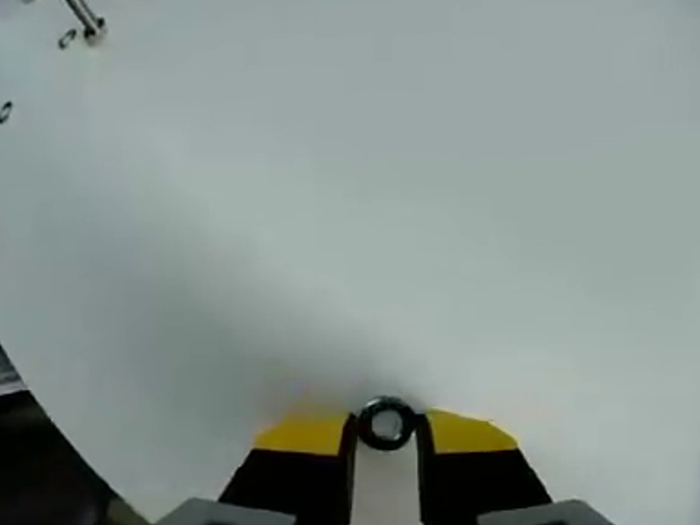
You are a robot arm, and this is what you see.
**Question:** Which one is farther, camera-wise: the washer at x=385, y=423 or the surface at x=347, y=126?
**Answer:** surface at x=347, y=126

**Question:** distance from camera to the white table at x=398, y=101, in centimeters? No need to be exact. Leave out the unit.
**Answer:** 16

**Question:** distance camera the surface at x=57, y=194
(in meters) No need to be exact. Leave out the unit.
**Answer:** 0.16

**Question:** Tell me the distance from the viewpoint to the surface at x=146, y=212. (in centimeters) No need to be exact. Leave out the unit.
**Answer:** 15

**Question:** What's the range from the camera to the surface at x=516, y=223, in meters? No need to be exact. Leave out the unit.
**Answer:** 0.14

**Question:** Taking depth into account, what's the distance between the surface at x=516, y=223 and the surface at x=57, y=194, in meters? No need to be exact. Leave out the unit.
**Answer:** 0.22

